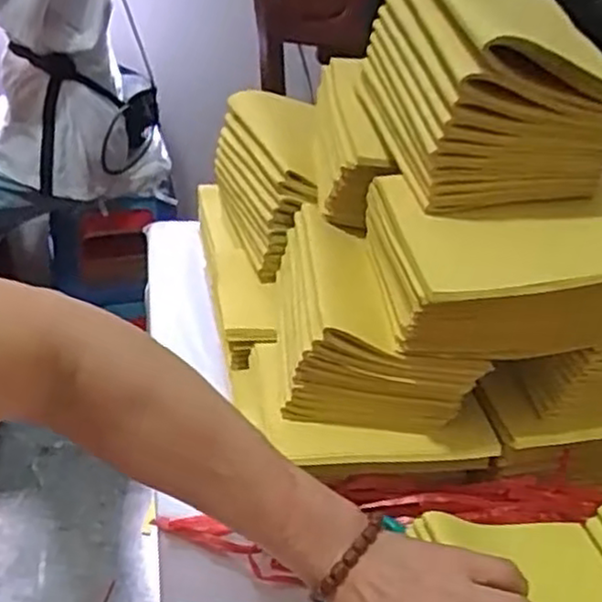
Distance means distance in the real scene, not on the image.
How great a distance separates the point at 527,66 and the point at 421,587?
0.930ft

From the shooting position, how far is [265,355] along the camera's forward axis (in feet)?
1.882

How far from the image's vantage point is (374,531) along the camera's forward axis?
0.399 m

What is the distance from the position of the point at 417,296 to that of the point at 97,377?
188 mm

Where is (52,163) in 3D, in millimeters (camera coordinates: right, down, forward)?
(-513, -279, 1497)

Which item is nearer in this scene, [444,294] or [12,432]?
[444,294]

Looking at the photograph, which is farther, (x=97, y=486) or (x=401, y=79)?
(x=97, y=486)

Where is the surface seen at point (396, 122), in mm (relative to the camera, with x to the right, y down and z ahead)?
(64, -118, 506)

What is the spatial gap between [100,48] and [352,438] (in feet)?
3.908

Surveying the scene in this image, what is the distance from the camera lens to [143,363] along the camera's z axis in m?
0.354

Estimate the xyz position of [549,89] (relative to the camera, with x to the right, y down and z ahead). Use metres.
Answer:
(0.135, -0.114, 0.419)

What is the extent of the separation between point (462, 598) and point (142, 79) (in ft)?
5.289

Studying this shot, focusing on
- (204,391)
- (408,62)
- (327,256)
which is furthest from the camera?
(327,256)

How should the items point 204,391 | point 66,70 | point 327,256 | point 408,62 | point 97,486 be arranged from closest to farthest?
point 204,391, point 408,62, point 327,256, point 66,70, point 97,486

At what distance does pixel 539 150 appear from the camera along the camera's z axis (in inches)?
17.62

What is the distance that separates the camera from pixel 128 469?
1.204ft

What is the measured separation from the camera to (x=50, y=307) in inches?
13.35

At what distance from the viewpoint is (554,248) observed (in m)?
0.440

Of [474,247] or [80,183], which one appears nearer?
[474,247]

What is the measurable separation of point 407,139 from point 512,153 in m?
0.069

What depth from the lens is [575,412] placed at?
51.0 centimetres

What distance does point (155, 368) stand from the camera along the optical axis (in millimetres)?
358

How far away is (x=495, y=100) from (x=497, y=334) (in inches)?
5.43
